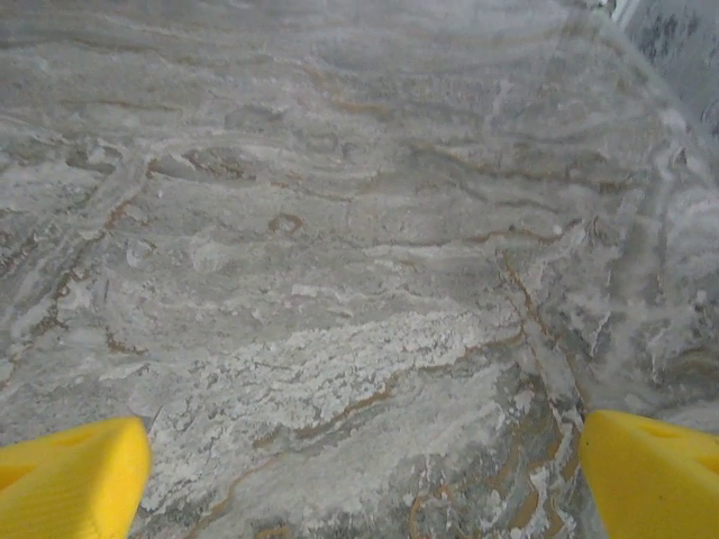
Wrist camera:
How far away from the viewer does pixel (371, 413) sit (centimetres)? About 15.0 centimeters
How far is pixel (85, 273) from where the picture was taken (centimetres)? About 17.5 centimeters
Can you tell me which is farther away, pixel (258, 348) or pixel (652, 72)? Pixel (652, 72)
